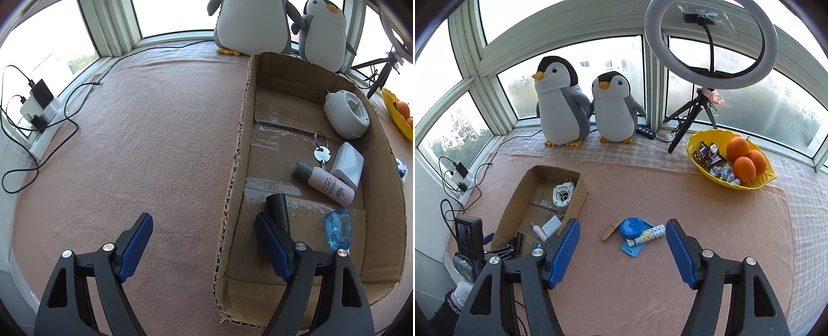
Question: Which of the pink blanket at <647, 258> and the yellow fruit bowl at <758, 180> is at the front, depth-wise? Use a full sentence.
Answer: For the pink blanket at <647, 258> versus the yellow fruit bowl at <758, 180>, closer to the camera is the pink blanket.

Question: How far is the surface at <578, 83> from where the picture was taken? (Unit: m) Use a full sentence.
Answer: The camera depth at the surface at <578, 83> is 0.462 m.

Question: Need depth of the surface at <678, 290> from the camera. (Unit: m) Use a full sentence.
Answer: From the lens, the surface at <678, 290> is about 0.245 m away.

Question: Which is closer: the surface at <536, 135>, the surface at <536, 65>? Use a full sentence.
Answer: Weighing the surface at <536, 135> against the surface at <536, 65> for camera distance, the nearer is the surface at <536, 65>.

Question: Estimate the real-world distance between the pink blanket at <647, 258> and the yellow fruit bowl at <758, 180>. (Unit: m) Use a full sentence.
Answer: The Euclidean distance from the pink blanket at <647, 258> to the yellow fruit bowl at <758, 180> measures 0.379 m.

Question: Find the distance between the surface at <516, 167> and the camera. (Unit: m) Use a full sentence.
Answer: In camera coordinates, the surface at <516, 167> has a depth of 0.483 m.

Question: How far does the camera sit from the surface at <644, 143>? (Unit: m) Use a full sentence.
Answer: The depth of the surface at <644, 143> is 0.483 m.

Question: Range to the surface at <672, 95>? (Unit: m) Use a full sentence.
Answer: Looking through the camera, the surface at <672, 95> is about 0.433 m away.

